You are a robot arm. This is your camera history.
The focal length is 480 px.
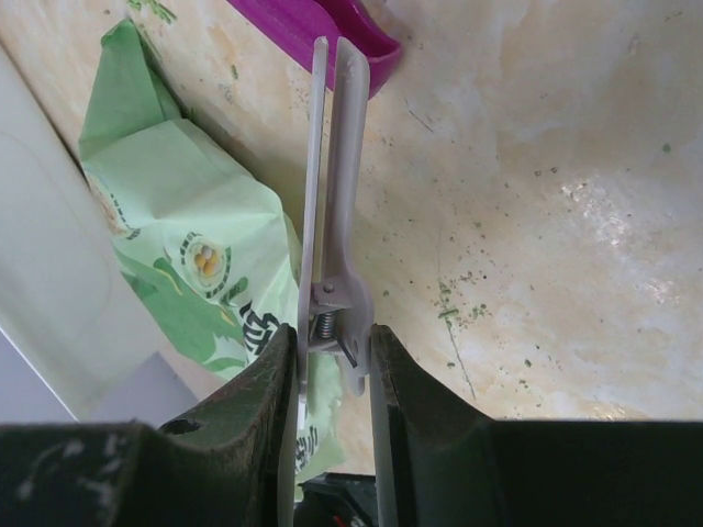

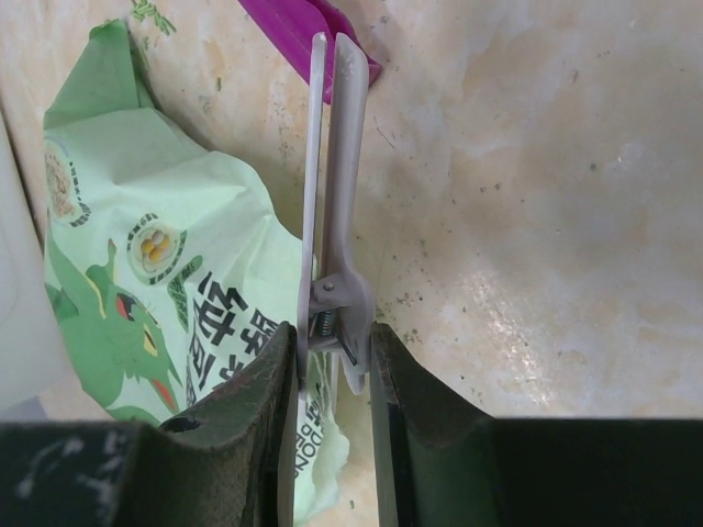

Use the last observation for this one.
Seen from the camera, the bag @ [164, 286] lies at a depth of 235 millimeters.
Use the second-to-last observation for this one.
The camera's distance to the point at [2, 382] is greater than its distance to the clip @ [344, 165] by 596 millimeters.
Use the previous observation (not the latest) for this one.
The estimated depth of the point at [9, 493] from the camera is 30 millimeters.
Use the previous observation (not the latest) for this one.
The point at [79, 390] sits 485 millimeters from the camera.
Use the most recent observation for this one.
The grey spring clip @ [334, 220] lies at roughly 142 millimeters from the camera.
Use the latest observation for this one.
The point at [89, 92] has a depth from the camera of 266 millimeters.
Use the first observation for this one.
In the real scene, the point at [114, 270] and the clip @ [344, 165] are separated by 461 millimeters, point to point.
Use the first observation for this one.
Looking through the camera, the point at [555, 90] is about 135 millimeters away.
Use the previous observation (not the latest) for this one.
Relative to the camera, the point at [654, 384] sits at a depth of 167 millimeters.
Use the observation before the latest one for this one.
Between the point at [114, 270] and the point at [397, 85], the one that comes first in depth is the point at [397, 85].
